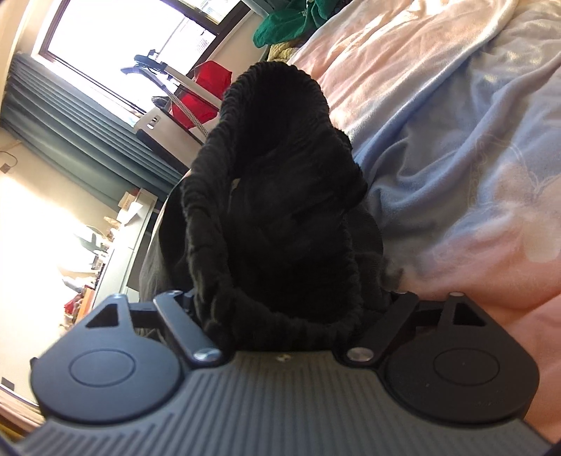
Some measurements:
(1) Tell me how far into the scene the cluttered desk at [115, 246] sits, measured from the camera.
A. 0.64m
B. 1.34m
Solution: B
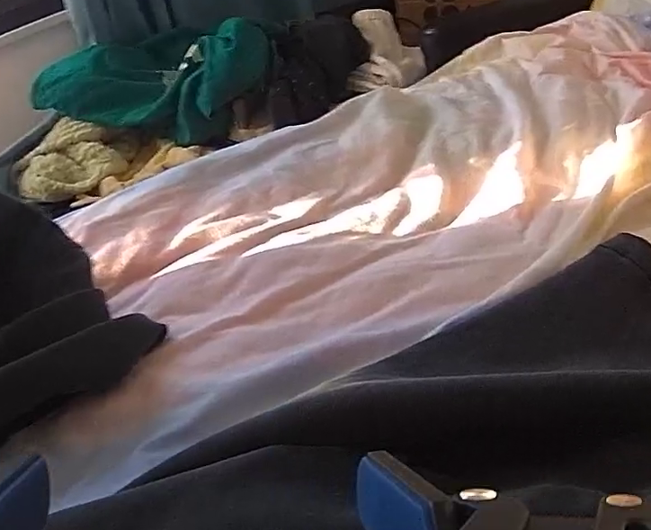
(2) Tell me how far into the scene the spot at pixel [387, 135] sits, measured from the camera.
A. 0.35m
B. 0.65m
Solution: B
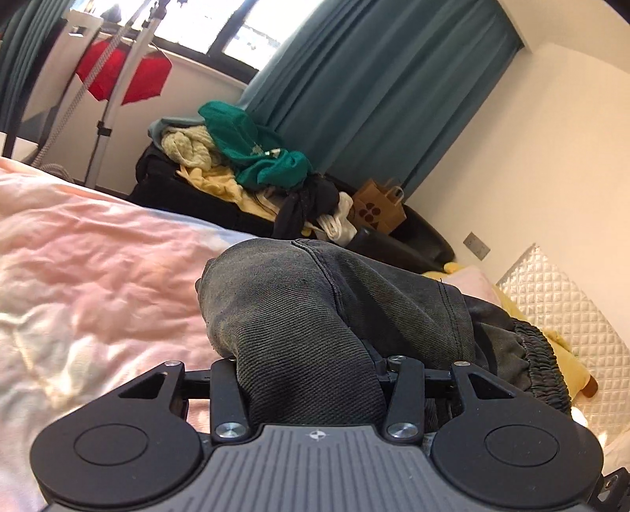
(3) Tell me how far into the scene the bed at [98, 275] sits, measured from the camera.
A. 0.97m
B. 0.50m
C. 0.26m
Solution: C
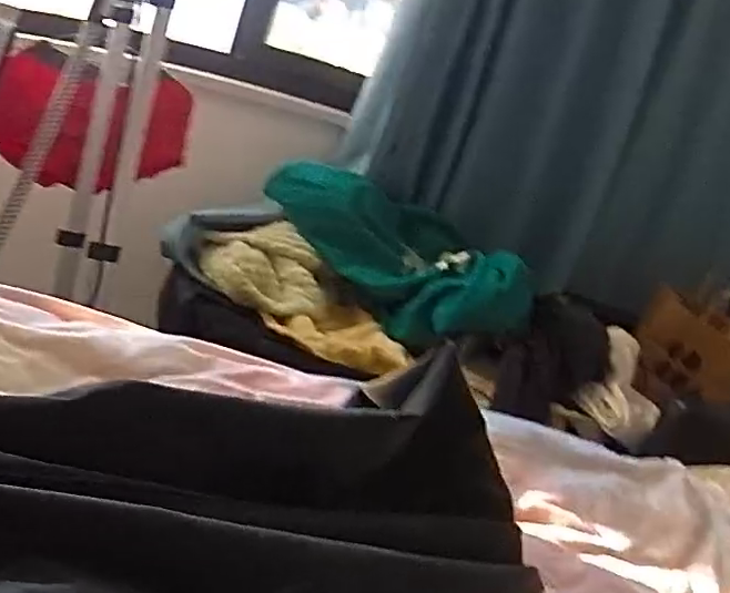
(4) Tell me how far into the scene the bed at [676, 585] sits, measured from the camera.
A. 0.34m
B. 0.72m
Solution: B
